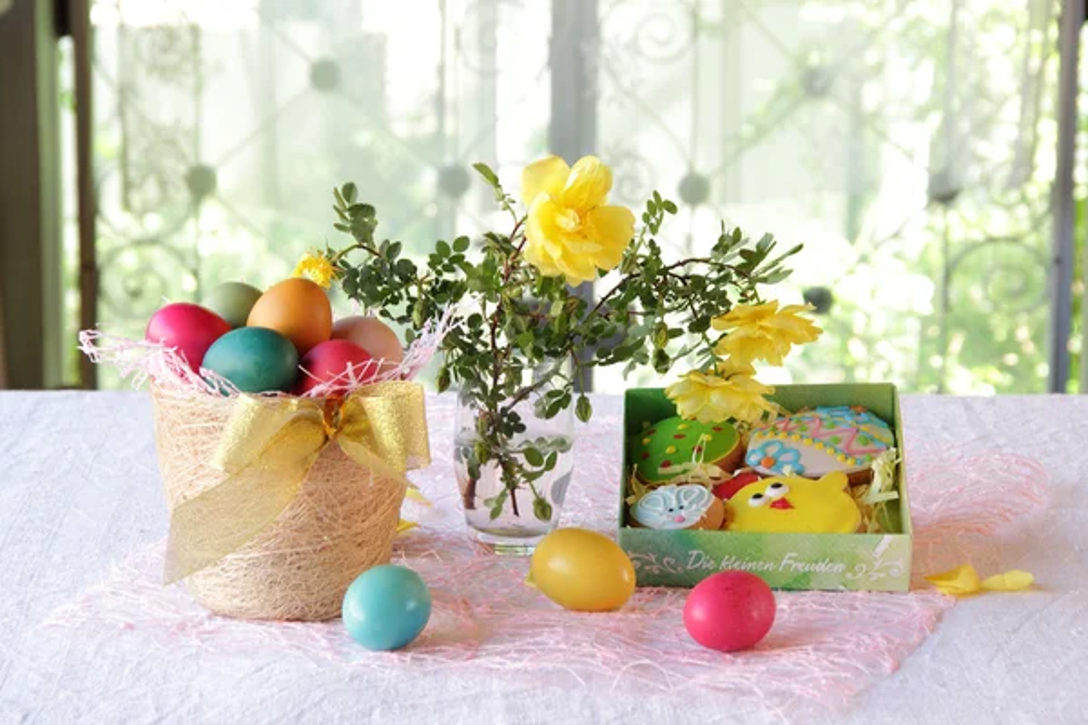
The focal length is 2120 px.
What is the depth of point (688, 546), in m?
1.25
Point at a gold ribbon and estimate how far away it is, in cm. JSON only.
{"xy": [287, 461], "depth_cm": 117.8}
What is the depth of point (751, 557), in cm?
125.2
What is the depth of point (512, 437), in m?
1.30
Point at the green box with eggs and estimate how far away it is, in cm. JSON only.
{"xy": [775, 546], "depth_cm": 124.6}
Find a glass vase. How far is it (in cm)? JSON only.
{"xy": [512, 473], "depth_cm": 129.8}
